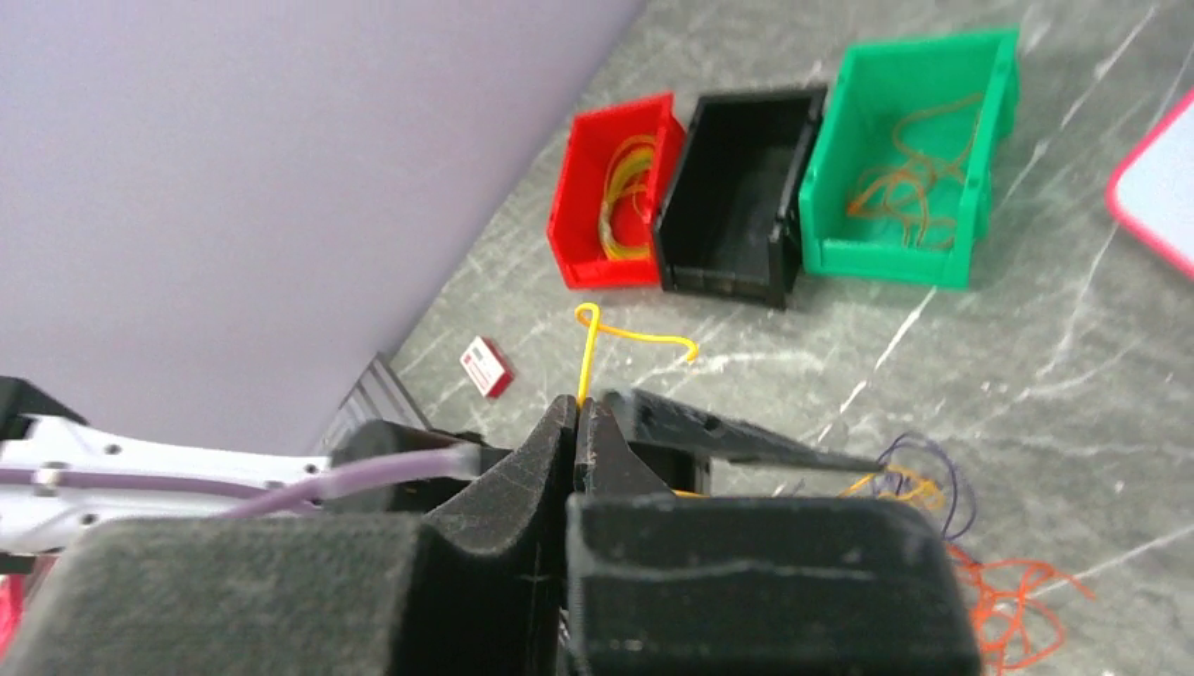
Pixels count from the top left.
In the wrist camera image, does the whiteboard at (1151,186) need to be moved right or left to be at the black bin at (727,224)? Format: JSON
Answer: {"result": "left"}
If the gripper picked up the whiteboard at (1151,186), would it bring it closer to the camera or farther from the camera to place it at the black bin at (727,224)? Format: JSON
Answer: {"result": "farther"}
